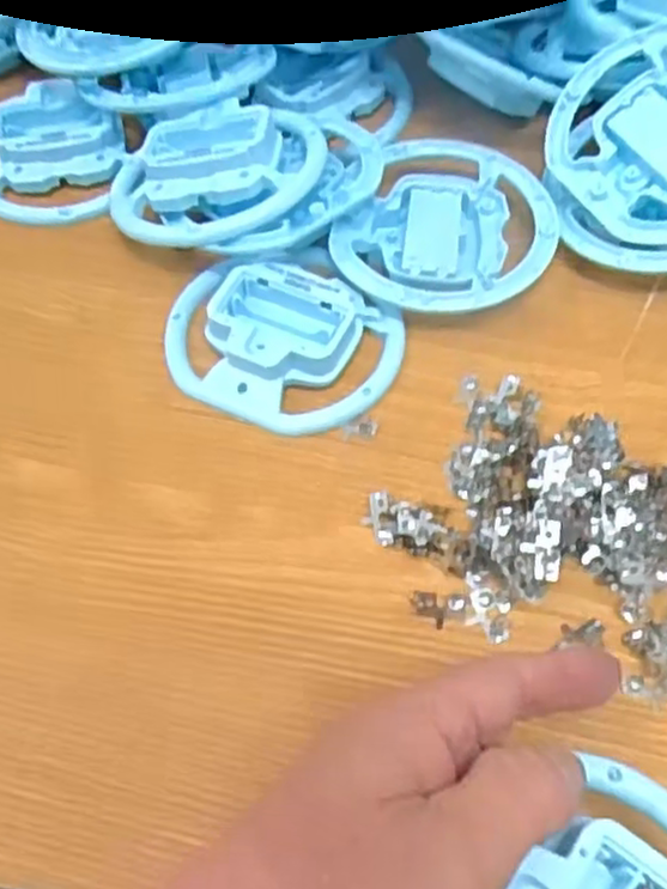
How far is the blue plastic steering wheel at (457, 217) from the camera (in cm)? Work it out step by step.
Endpoints: (328, 234), (558, 234)
Physical span ≈ 10.8 cm
Apparent span = 558 - 328 = 230 px
Focal length ≈ 840 px
Distance = focal length · physical span / apparent span = 840 · 10.8 / 230 = 39.4 cm
